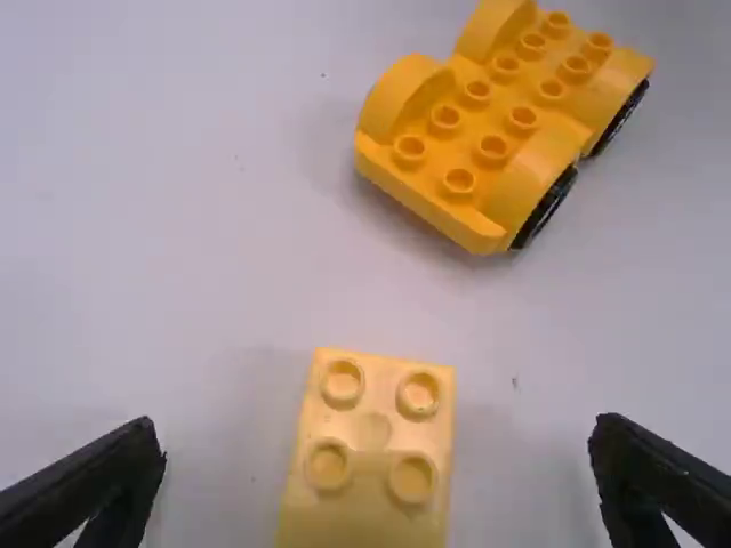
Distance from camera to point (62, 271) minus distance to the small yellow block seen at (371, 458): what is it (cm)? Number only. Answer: 3.7
